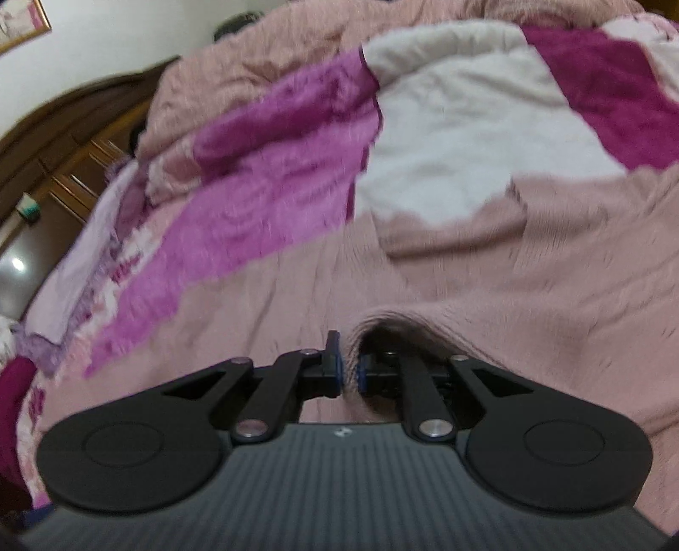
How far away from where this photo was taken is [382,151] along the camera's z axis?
1.248ft

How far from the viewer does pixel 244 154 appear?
563 mm

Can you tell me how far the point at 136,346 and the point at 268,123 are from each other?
42.0 cm

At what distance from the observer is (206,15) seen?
5.828ft

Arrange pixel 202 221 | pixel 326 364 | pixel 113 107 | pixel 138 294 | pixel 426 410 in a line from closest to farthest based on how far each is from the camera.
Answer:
pixel 426 410 < pixel 326 364 < pixel 138 294 < pixel 202 221 < pixel 113 107

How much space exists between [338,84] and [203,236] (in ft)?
1.153

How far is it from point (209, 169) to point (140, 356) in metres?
0.435

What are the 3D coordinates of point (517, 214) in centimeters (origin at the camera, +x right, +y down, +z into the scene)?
(12.8, -3.5, 20.7)

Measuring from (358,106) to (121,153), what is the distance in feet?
3.838

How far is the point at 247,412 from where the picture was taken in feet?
0.202

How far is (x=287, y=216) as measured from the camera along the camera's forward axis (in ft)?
1.224

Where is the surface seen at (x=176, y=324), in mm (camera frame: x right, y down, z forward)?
(-162, 61, 269)

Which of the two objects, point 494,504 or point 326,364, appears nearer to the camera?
point 494,504

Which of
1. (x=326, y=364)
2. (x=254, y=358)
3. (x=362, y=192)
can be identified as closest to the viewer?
(x=326, y=364)

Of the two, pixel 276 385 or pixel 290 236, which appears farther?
pixel 290 236

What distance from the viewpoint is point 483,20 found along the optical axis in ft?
1.413

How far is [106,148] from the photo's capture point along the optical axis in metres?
1.021

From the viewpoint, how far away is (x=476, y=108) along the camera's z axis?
34.7cm

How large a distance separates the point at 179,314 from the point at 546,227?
327 millimetres

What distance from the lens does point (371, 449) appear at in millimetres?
50

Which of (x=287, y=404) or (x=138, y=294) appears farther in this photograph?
(x=138, y=294)

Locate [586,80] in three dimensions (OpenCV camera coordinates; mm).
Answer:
(323, -242, 271)

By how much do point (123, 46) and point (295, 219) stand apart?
1.860 m
